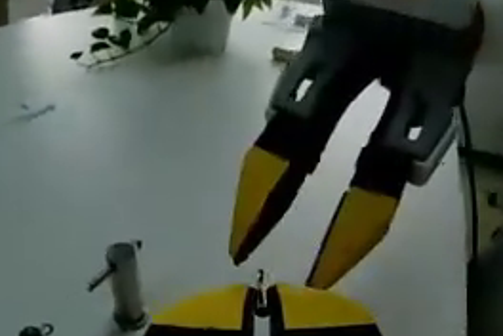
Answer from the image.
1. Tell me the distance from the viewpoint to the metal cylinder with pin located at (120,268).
About 0.218 meters.
